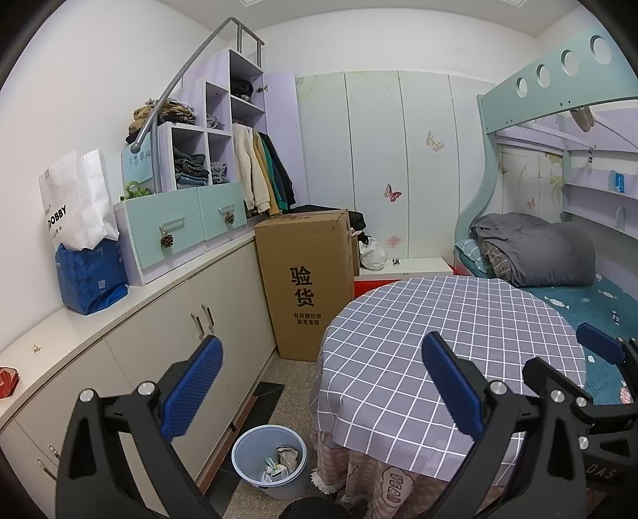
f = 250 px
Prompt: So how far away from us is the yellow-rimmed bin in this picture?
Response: Can't see any yellow-rimmed bin.

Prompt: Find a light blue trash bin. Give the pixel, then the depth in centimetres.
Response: 271,459, 72.1 cm

